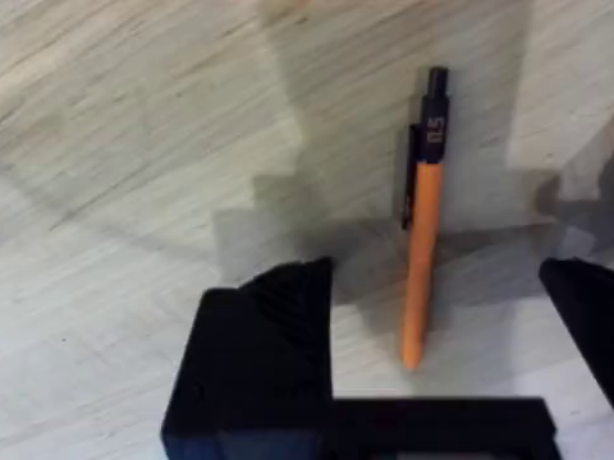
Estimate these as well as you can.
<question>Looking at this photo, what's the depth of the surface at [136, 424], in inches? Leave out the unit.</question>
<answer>10.3</answer>
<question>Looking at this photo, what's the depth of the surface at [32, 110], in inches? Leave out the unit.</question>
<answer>6.7</answer>
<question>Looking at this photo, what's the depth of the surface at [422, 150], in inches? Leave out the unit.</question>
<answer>6.6</answer>
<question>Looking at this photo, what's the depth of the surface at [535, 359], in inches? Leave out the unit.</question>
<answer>9.4</answer>
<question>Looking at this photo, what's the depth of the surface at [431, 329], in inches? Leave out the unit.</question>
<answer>8.9</answer>
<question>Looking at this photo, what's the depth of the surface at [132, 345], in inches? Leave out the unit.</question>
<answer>9.0</answer>
